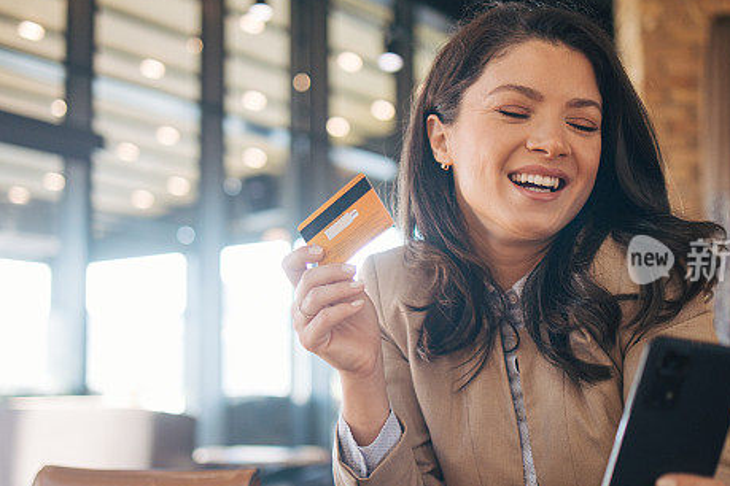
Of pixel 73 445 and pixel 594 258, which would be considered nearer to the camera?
pixel 594 258

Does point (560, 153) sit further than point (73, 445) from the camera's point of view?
No

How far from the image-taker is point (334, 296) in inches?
49.6

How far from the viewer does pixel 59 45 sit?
6.16 m

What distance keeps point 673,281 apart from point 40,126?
16.5 ft

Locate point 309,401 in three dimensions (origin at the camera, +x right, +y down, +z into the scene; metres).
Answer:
(-0.43, 1.21, 7.76)

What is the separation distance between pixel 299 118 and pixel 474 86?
6437 millimetres

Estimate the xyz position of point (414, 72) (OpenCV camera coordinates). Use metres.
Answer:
(0.44, -1.53, 9.16)

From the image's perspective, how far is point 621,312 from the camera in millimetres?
1462

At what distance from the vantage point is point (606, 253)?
1536 mm

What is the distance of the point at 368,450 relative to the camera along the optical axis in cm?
141

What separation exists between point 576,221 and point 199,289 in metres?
5.82

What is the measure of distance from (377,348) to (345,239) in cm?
21

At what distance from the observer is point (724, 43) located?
4897 mm

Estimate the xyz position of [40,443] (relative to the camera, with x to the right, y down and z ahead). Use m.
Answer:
(-1.39, 0.86, 4.32)

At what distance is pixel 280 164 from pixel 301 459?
299 centimetres

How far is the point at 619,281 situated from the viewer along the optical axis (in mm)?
1491

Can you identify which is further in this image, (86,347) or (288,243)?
(288,243)

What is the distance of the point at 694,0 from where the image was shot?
5826 mm

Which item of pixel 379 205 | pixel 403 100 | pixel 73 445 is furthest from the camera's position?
pixel 403 100

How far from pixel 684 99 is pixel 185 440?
131 inches

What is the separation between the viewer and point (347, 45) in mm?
8472

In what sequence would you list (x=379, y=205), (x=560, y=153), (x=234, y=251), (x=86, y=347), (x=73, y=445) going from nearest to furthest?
(x=379, y=205), (x=560, y=153), (x=73, y=445), (x=86, y=347), (x=234, y=251)
